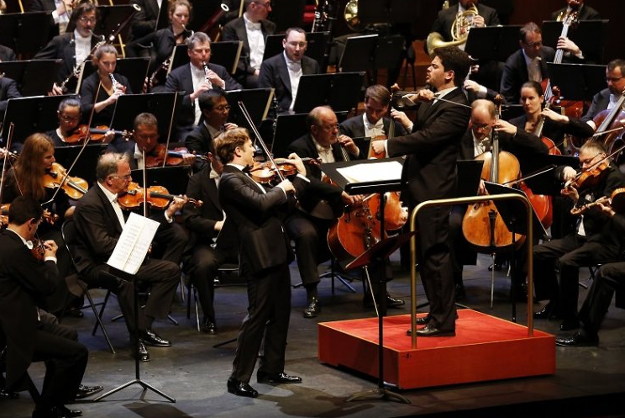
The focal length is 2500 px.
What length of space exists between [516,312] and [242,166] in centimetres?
317

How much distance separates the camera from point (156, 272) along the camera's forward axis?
530 inches

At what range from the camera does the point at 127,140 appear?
1616cm

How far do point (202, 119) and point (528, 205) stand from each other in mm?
4416

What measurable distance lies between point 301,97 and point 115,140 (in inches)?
51.5

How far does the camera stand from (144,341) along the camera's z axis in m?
13.5

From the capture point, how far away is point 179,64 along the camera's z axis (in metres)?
18.0

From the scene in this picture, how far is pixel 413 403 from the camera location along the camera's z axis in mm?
11234

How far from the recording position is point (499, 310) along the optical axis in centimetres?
1462

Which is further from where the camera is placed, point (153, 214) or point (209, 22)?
point (209, 22)

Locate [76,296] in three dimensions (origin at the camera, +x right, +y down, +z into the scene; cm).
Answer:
(-130, 48, 1374)

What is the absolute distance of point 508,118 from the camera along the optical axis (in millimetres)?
17332

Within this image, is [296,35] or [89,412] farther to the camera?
[296,35]

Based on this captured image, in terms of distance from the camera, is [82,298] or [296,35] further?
[296,35]

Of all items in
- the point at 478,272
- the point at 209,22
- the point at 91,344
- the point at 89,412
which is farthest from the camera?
the point at 209,22

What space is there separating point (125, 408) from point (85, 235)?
2.24 meters

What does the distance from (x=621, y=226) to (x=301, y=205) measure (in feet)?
7.75

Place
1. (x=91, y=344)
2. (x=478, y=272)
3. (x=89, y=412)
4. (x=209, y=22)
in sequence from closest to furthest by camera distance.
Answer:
(x=89, y=412) < (x=91, y=344) < (x=478, y=272) < (x=209, y=22)

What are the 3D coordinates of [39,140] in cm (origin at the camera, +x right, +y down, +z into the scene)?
(-153, -39, 1405)

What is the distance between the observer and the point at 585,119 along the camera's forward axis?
16913mm

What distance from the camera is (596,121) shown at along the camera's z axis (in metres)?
16.5

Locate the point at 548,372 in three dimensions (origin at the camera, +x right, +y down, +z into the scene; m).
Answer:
(1.15, 0.79, 12.13)

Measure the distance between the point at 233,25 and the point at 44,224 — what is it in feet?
18.9
